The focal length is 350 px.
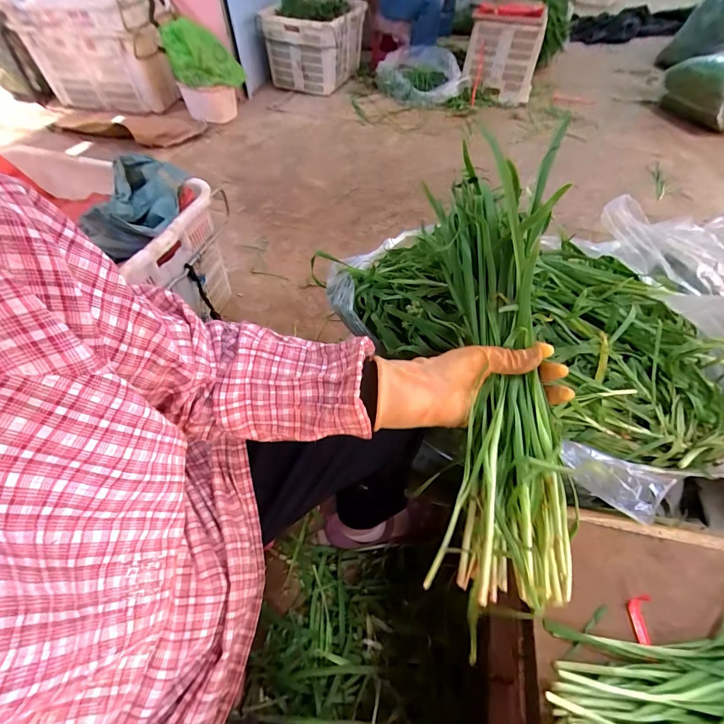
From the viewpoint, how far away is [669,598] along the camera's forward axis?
1.236 feet

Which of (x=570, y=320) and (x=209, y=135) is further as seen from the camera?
(x=209, y=135)

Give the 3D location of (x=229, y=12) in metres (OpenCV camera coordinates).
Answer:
(-0.656, -1.730, 1.755)

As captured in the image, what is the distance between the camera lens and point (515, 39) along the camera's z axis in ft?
6.368

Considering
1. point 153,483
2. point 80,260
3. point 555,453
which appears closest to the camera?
point 80,260

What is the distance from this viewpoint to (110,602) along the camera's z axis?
0.710ft

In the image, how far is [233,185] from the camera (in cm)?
148.0

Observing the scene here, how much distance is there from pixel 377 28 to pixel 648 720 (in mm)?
2706

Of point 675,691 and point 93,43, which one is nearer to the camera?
point 675,691

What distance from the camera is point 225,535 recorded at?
0.337 metres

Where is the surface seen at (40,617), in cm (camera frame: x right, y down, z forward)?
(-14.8, 11.7, 16.3)

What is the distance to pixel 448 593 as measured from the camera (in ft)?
2.187

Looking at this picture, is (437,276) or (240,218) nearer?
(437,276)

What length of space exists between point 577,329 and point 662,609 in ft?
1.017

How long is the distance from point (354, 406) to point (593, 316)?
354mm

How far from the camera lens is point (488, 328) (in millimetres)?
359

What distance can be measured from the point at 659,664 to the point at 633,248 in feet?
2.898

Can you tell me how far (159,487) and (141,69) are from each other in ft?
7.122

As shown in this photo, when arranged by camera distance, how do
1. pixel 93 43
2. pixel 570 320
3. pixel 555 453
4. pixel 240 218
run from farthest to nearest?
1. pixel 93 43
2. pixel 240 218
3. pixel 570 320
4. pixel 555 453

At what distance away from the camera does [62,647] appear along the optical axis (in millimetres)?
173

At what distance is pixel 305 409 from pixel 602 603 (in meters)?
0.374

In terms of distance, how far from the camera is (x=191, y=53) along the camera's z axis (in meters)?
1.564

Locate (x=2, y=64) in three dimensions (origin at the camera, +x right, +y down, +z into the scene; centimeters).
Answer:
(-169.3, -139.9, 166.7)
